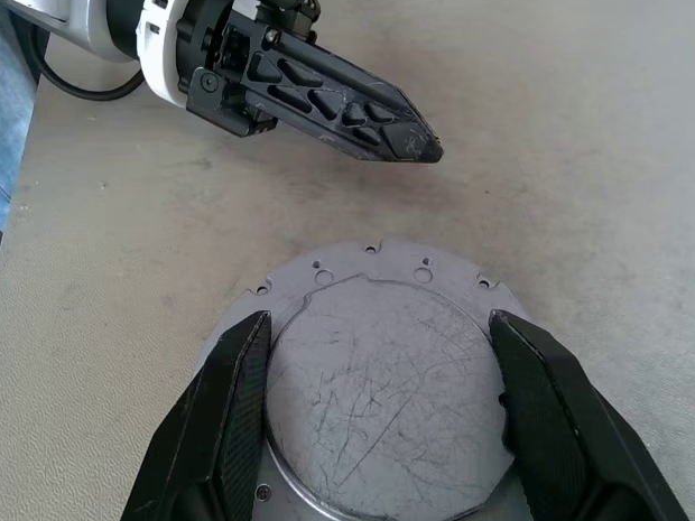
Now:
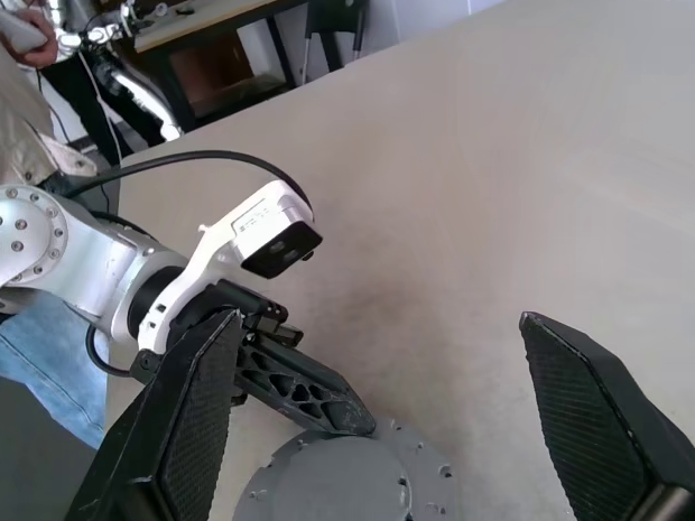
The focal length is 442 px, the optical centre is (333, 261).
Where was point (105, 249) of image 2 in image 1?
out of view
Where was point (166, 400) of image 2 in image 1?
on the gripper
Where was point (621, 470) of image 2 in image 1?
on the gripper
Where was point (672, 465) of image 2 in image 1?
on the gripper
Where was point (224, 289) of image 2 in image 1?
out of view
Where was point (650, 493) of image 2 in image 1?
on the gripper
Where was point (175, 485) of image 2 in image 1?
on the gripper
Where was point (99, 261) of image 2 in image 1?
out of view
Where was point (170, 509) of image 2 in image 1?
on the gripper
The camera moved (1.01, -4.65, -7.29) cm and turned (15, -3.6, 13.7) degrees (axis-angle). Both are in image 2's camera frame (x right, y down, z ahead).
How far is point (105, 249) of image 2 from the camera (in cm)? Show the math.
Match in image 1: out of view, so can't triangulate
Depth ≈ 22.9 cm
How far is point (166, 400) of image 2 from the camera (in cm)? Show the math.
Match in image 1: it moves with the camera, so can't triangulate
Depth ≈ 7.0 cm
